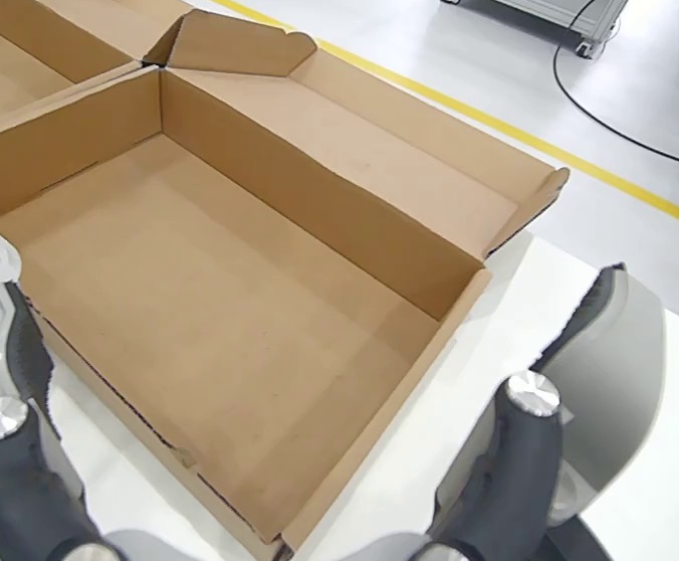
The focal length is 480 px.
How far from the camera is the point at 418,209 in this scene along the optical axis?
1.188 ft

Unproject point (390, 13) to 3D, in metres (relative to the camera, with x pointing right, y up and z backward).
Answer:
(0.259, 1.400, -2.450)

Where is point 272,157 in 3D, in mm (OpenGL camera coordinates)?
(-57, 101, -388)

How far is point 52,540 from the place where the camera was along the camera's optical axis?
6.4cm

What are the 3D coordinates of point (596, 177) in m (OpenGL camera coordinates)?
(0.924, 0.373, -1.785)

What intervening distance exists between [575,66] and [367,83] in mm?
2353

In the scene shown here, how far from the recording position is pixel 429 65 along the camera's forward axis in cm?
211.4

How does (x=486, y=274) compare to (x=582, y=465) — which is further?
(x=486, y=274)

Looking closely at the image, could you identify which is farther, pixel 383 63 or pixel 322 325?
pixel 383 63

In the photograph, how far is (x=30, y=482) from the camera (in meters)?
0.070

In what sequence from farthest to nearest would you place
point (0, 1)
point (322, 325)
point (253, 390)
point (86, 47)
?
1. point (0, 1)
2. point (86, 47)
3. point (322, 325)
4. point (253, 390)

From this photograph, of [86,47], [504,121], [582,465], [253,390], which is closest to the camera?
[582,465]

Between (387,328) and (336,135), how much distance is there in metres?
0.189

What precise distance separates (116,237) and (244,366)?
0.148m

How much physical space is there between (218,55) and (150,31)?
0.157 meters

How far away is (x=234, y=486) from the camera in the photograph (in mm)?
271

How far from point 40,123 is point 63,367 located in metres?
0.187

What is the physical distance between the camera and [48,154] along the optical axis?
35.3 centimetres

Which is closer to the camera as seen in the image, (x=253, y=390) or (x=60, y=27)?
(x=253, y=390)

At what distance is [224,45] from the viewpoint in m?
0.450

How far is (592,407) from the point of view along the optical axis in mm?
90

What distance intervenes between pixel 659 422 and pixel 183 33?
49.3cm

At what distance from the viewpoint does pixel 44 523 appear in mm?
66
